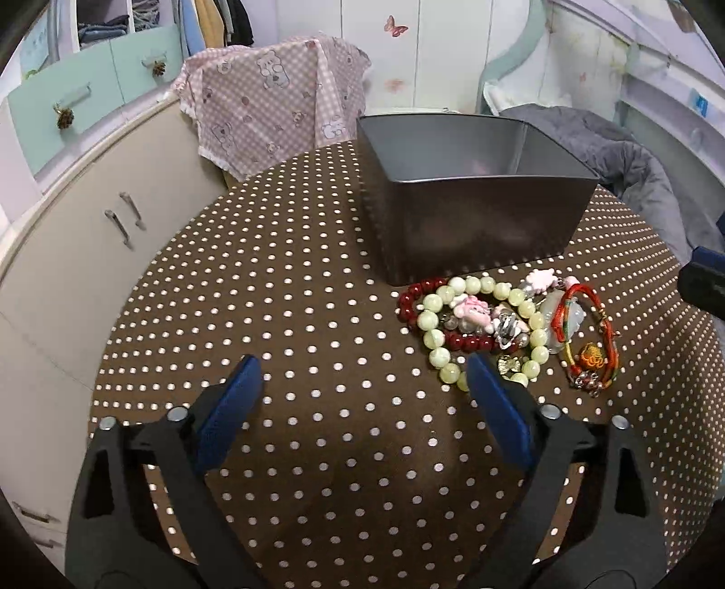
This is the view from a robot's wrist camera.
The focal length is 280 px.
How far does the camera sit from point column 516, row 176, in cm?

roughly 11.3 cm

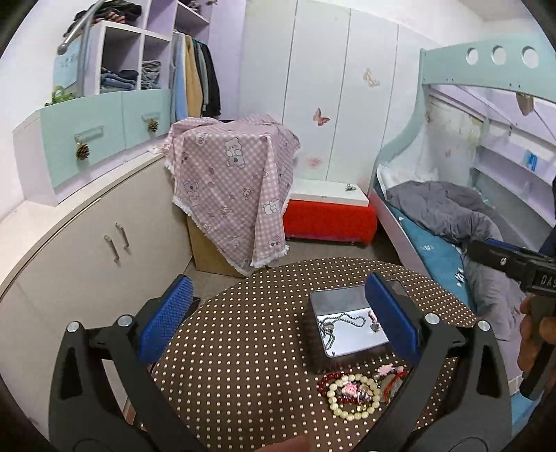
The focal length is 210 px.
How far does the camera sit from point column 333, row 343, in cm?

roughly 24.9 cm

